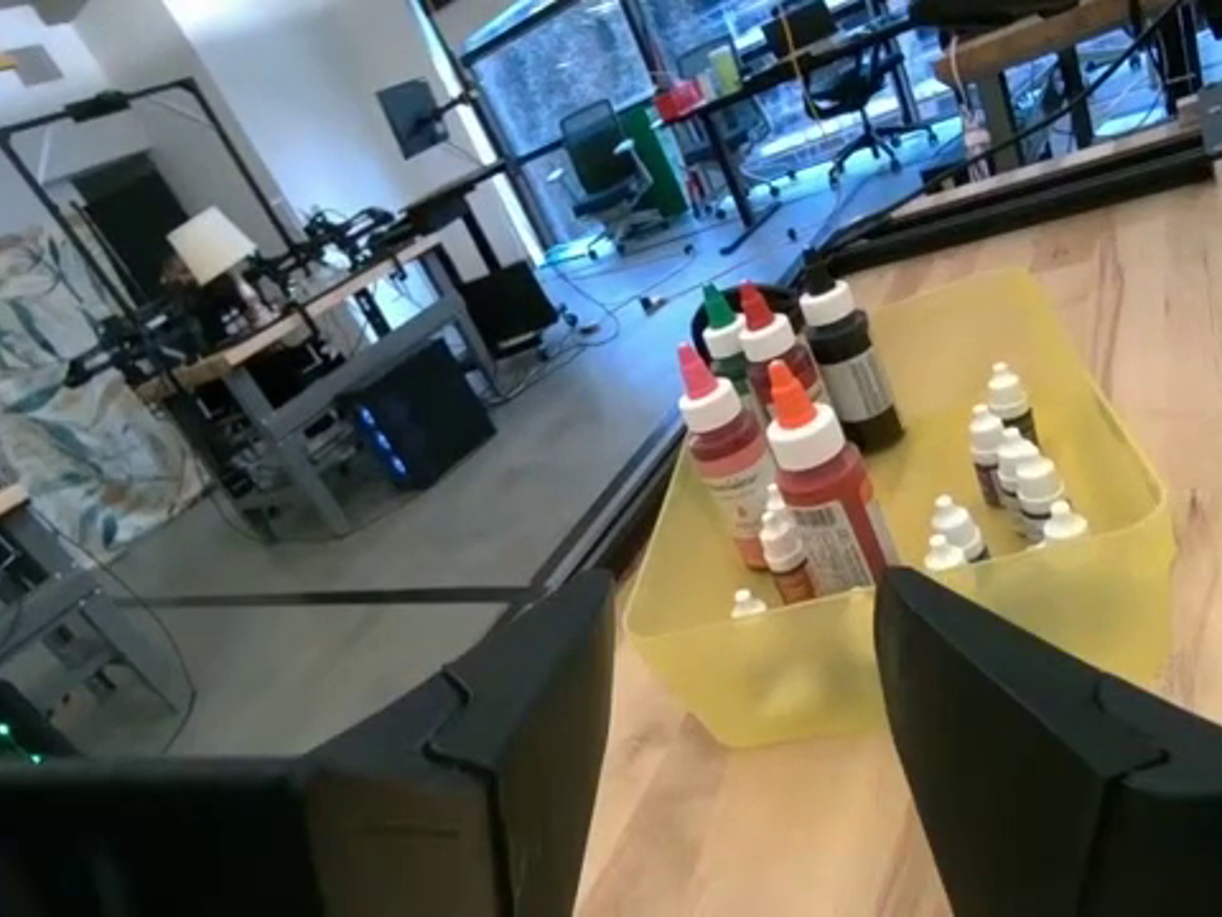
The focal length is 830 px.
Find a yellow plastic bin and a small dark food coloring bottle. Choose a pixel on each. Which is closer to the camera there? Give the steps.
Yellow plastic bin: at (775, 676), depth: about 29.1 cm
Small dark food coloring bottle: at (836, 322), depth: about 43.6 cm
Depths: 29.1 < 43.6
Closer: yellow plastic bin
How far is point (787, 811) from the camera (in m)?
0.287
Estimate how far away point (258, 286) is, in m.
3.423
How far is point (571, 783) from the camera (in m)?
0.083
